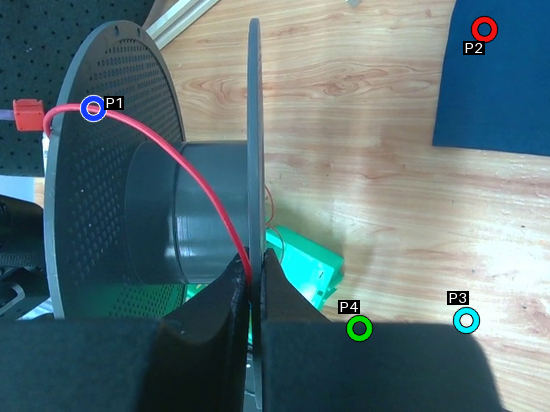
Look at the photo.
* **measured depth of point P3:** 16.9 in
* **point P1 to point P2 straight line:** 16.3 in
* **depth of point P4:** 1.3 in
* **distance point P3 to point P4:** 18.4 in
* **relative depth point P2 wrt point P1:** 10.3 in
